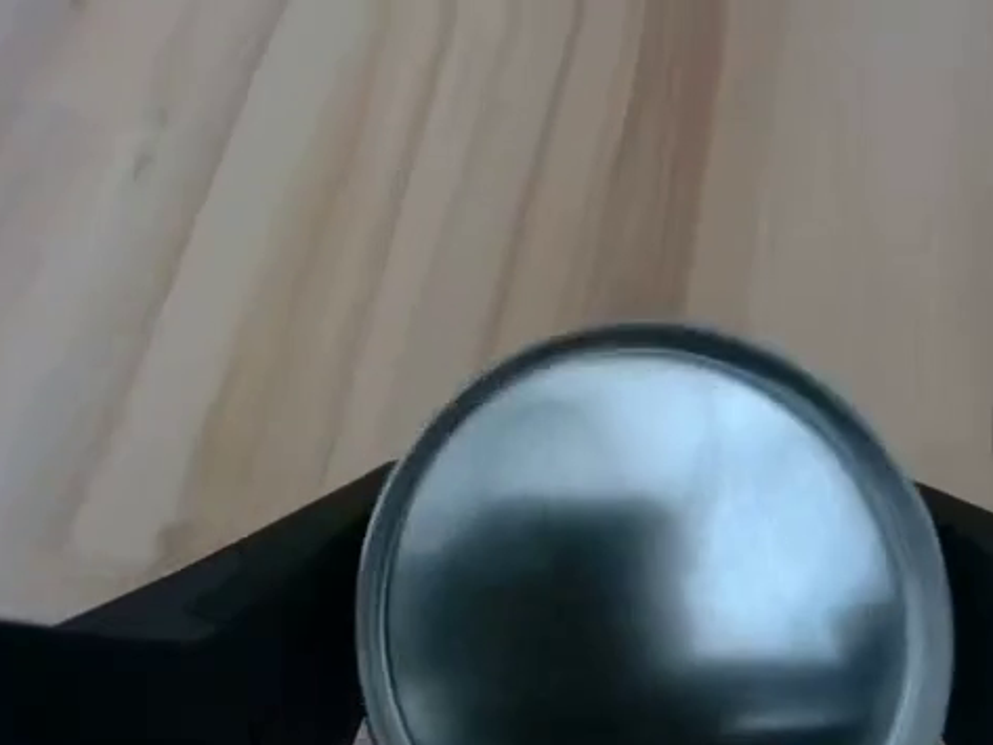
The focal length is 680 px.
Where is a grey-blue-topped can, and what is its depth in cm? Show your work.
Position in the image: (656, 584)
Edge pixels: (368, 540), (935, 540)
Apparent size = 935 - 368 = 567 px
True size ≈ 6.5 cm
Distance = focal length * true size / apparent size = 680 * 6.5 / 567 = 7.8 cm
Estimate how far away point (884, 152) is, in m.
0.22
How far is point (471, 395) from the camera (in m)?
0.08
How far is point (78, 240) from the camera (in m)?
0.19
